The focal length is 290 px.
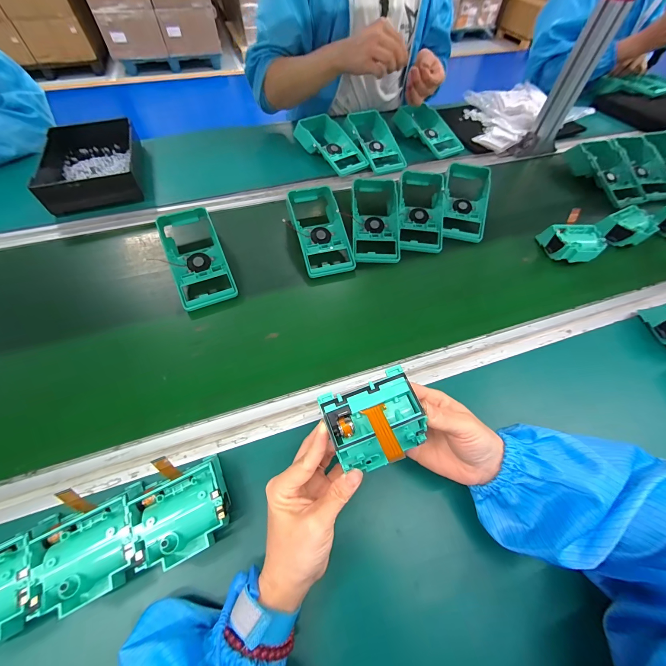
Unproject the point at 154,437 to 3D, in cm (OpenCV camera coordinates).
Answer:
(-20.2, 11.8, 33.1)

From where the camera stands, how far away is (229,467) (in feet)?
1.020

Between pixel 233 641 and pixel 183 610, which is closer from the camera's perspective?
pixel 233 641

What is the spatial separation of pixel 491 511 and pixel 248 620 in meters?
0.216

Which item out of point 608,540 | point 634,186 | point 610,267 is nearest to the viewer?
point 608,540

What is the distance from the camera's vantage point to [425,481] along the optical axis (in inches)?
12.59

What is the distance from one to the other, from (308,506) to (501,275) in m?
0.495

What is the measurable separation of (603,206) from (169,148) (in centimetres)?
100.2

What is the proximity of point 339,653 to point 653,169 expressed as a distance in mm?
1036

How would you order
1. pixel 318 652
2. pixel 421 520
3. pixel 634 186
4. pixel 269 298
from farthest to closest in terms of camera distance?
pixel 634 186 → pixel 269 298 → pixel 421 520 → pixel 318 652

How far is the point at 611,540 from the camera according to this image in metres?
0.223

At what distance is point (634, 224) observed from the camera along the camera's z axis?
0.507m

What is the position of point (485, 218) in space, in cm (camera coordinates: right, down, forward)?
(27.5, -20.8, 53.1)

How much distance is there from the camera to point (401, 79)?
0.778 metres

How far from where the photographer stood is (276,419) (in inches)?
13.41

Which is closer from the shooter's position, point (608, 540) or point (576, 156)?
point (608, 540)

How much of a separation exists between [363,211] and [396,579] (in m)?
0.564

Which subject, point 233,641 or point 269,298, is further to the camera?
point 269,298

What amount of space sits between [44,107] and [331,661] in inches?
43.84

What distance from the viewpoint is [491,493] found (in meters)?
0.262

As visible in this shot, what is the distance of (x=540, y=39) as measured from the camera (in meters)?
0.911

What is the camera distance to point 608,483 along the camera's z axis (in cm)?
22.0

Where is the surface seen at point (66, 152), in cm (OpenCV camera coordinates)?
(-58.2, -39.3, 64.0)
